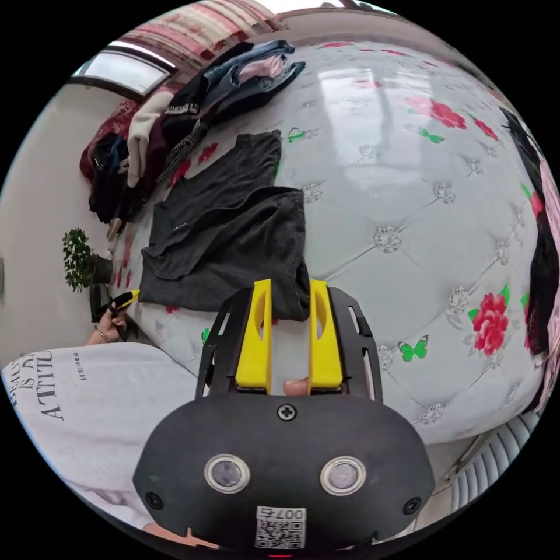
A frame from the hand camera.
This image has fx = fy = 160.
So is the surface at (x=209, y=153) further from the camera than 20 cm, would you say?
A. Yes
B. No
A
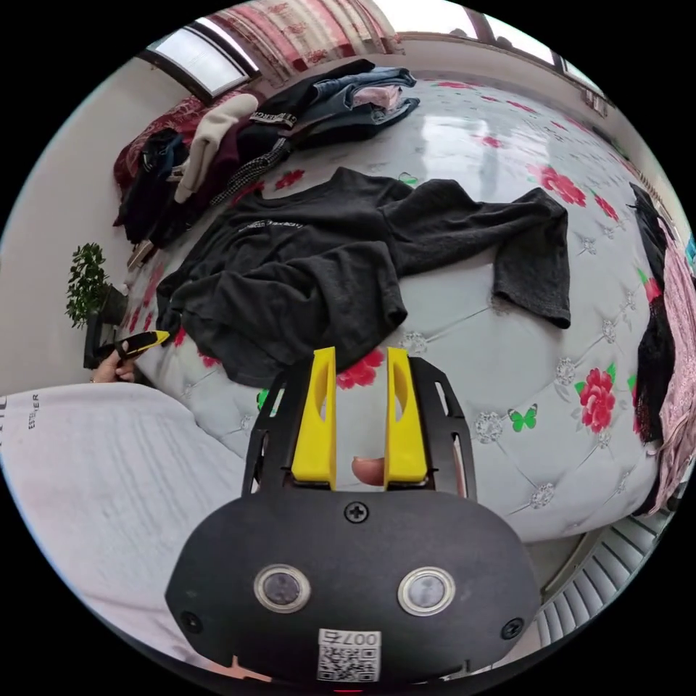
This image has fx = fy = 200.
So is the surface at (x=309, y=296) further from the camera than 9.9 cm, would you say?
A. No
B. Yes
B
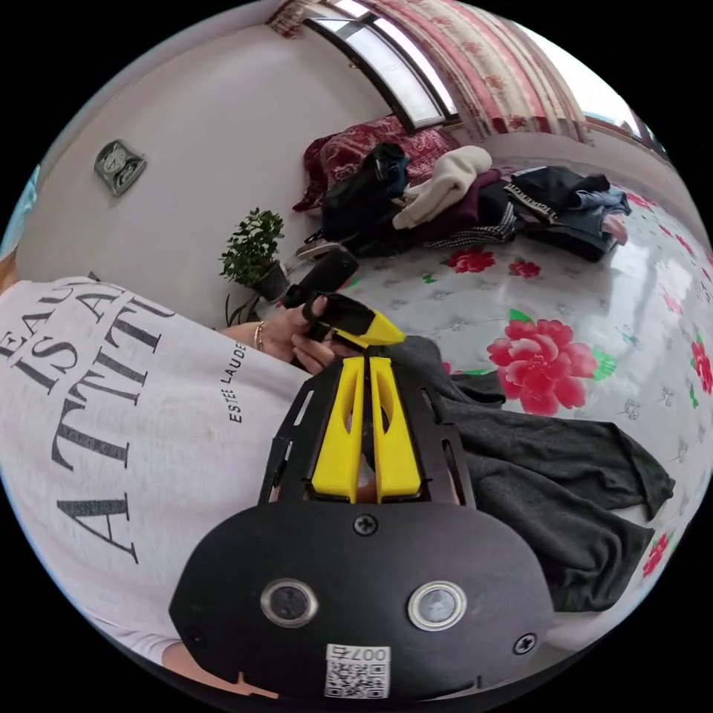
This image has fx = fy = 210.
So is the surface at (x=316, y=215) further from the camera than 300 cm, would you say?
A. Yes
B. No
B
